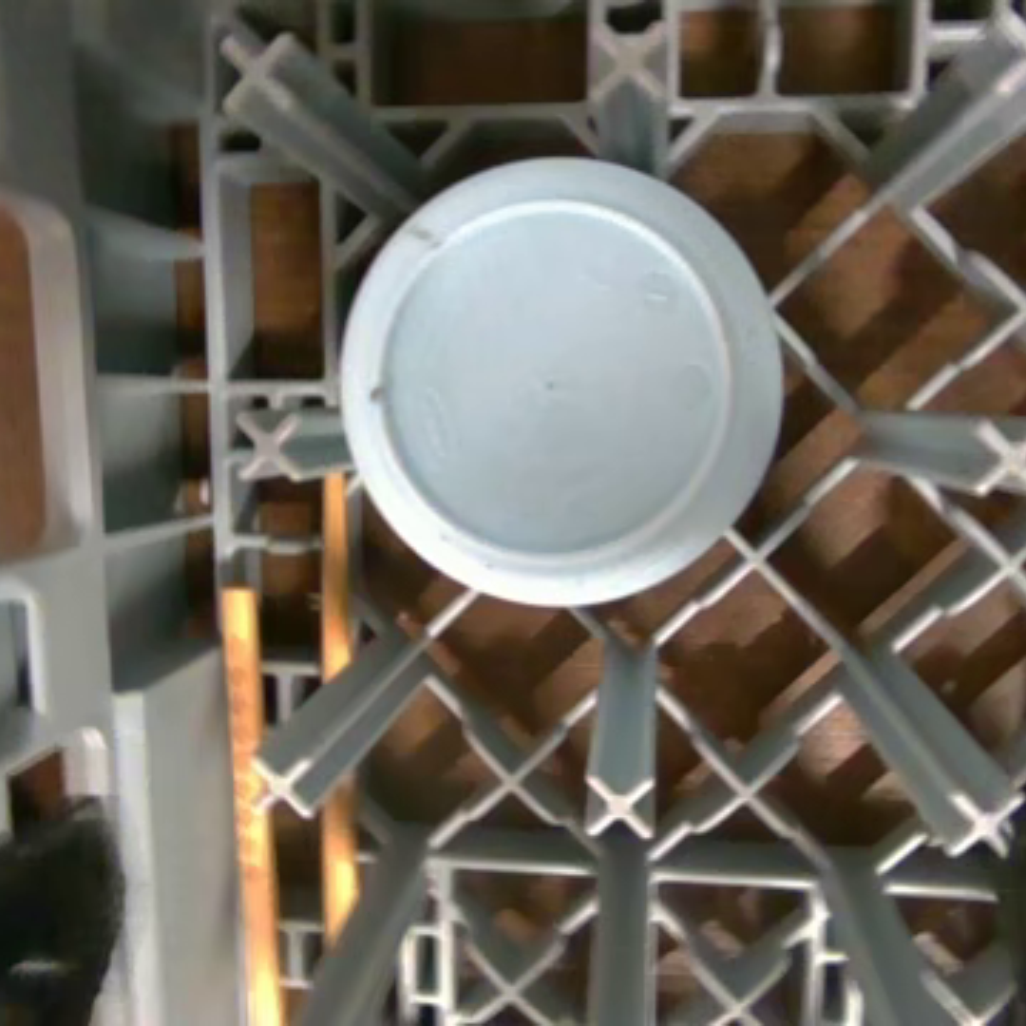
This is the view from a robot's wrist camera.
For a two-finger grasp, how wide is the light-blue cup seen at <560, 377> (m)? About 0.055m.
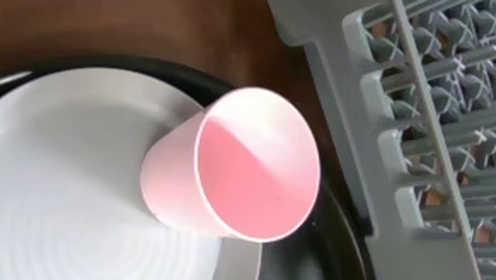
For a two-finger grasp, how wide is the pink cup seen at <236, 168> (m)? About 0.098m.
